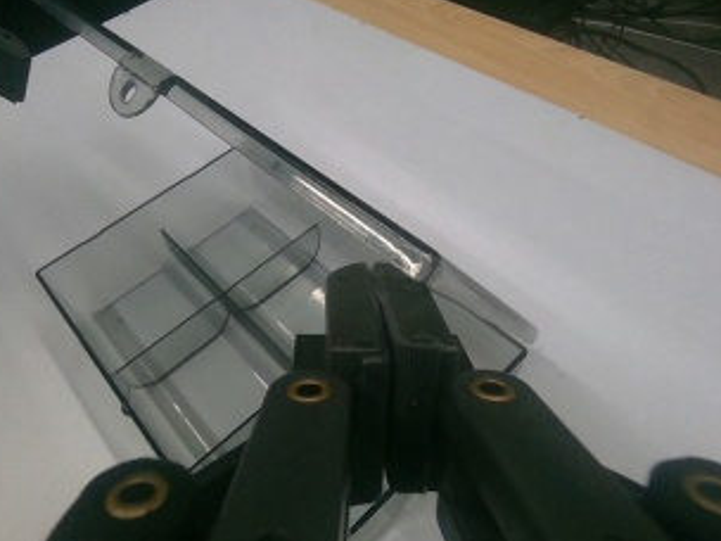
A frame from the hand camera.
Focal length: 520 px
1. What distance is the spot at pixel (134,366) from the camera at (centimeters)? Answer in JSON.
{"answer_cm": 24.4}
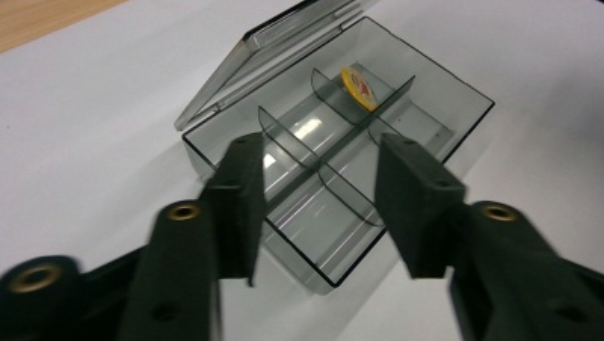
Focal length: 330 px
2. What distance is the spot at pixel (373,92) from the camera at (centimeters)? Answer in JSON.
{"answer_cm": 28.3}
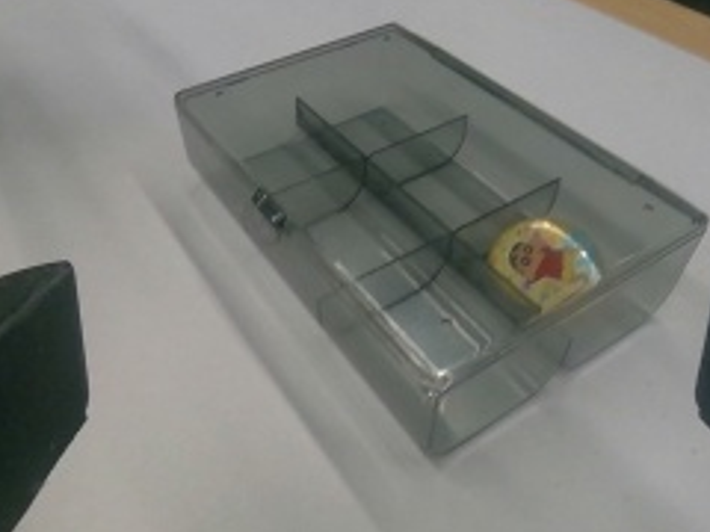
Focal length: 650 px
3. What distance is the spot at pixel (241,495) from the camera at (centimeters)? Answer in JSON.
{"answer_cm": 20.3}
